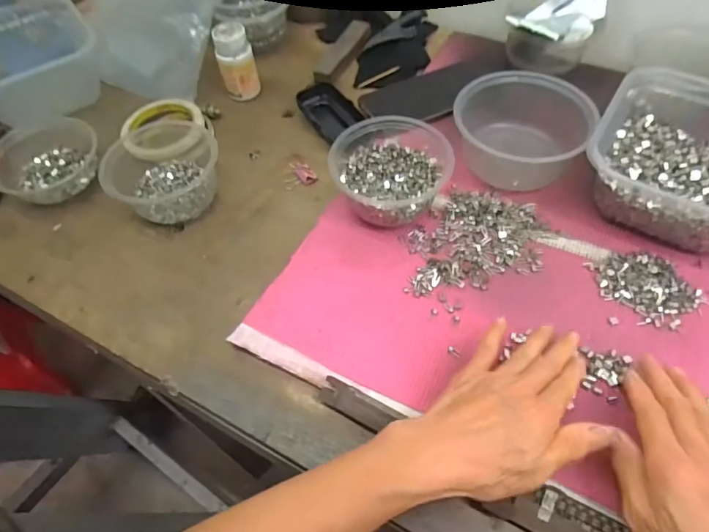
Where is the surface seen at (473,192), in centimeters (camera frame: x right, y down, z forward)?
(12.3, -7.6, 49.4)

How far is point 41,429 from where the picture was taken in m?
0.813

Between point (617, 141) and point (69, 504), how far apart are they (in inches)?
46.49

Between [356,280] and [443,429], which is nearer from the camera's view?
[443,429]

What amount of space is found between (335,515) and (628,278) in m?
0.324

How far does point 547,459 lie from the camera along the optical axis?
304 millimetres

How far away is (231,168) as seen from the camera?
553 millimetres

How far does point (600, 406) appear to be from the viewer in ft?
1.225

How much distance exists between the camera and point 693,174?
478mm

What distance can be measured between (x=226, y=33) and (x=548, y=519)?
576 mm

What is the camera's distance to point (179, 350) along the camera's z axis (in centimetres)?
42.9

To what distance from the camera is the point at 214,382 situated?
0.410 m

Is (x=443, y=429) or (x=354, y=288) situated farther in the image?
(x=354, y=288)

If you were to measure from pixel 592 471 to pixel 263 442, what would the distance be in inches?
9.81

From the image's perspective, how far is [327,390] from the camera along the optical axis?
387mm

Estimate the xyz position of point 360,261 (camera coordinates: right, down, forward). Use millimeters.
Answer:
(6, -5, 458)

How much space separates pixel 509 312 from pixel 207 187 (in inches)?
13.11

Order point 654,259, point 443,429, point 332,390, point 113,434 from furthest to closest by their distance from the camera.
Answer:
point 113,434 > point 654,259 > point 332,390 > point 443,429

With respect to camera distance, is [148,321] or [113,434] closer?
[148,321]

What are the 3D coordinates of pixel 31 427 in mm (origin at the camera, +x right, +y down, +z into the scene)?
(-538, 269, 796)

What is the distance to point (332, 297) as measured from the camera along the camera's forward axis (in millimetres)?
438

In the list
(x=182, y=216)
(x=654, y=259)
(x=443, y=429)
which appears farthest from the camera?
(x=182, y=216)

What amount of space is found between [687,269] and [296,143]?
0.425 m
